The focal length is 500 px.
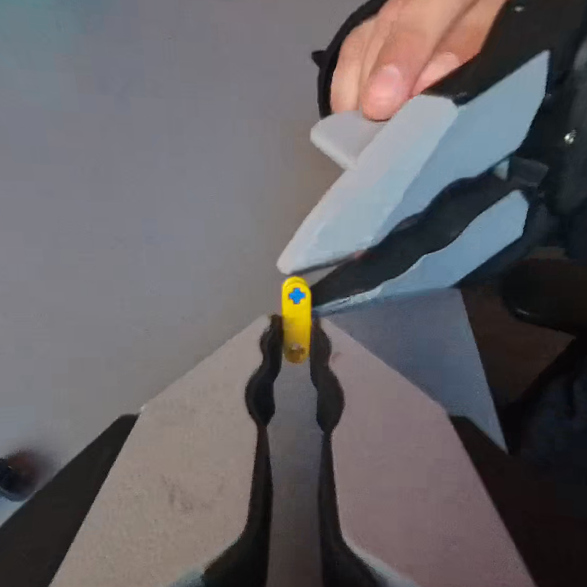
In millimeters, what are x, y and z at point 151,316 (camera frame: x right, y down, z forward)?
(-59, 12, 209)

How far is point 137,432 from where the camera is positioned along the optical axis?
88 mm

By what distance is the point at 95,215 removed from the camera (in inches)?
9.23

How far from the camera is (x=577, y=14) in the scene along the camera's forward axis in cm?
16.1

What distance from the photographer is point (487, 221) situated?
0.582 ft

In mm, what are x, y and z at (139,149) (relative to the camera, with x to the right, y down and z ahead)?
(-80, -71, 274)

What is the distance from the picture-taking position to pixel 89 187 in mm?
244

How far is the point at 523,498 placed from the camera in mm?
74

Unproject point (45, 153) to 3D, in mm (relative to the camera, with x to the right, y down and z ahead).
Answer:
(-116, -62, 249)

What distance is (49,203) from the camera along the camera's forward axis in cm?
22.9

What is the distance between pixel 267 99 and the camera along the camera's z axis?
355mm

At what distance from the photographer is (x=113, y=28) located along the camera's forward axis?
339 mm
